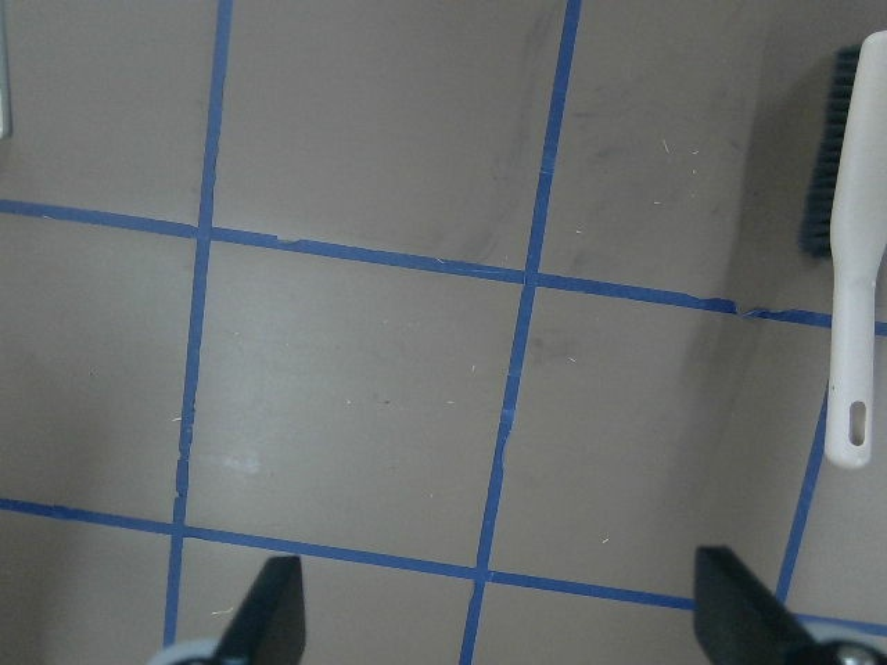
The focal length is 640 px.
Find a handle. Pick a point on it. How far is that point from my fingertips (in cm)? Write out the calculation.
Where the fingertips would meet: pixel (494, 566), depth: about 16.0 cm
Handle: pixel (848, 423), depth: about 39.8 cm
Forward = object depth - fingertip depth = 39.8 - 16.0 = 23.8 cm
Right of the fingertips: about 23.8 cm
Down from the fingertips: about -0.3 cm
Straight-line distance = sqrt(forward^2 + right^2 + down^2) = sqrt(23.8^2 + 23.8^2 + (-0.3)^2) = 33.7 cm
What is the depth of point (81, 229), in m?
0.479
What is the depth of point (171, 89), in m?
0.461
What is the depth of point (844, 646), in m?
0.105
